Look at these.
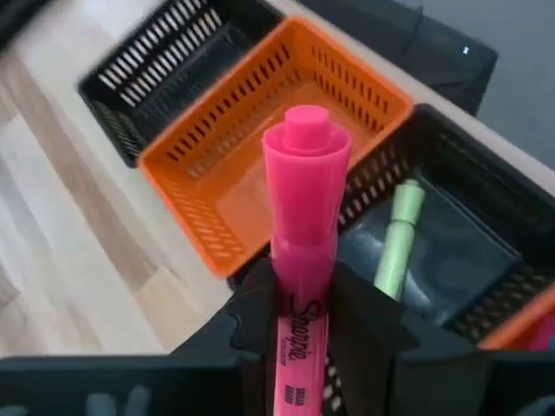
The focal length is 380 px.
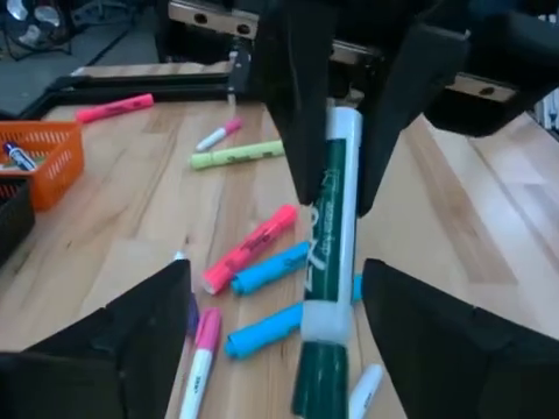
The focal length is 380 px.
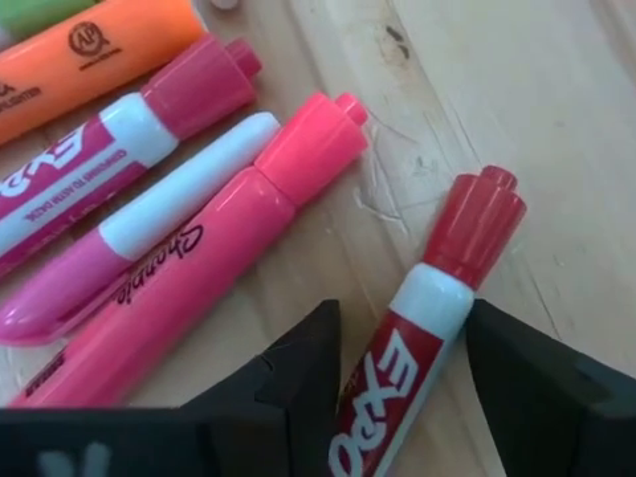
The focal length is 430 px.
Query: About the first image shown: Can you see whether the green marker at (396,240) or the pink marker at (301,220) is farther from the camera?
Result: green marker
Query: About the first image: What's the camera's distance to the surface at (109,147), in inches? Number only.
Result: 13.8
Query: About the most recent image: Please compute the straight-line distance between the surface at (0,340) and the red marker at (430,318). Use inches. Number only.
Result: 4.1
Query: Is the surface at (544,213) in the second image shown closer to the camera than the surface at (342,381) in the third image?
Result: No.
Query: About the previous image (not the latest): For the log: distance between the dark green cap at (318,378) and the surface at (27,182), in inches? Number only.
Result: 13.8
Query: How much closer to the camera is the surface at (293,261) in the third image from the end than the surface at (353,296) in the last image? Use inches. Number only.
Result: 0.9
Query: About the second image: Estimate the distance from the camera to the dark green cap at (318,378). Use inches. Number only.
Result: 4.6
